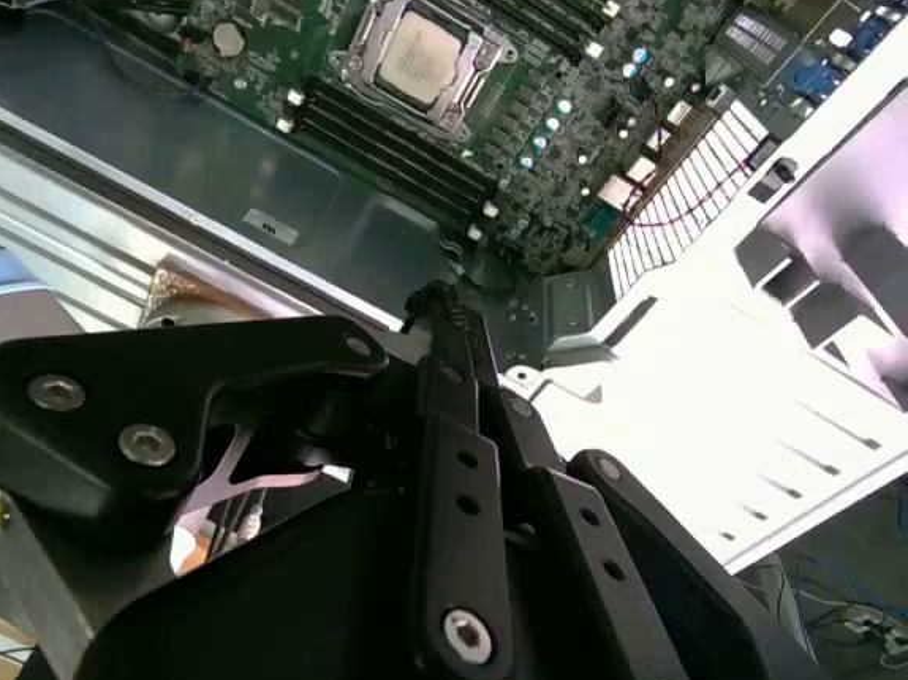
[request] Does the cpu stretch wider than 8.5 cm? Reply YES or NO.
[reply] NO
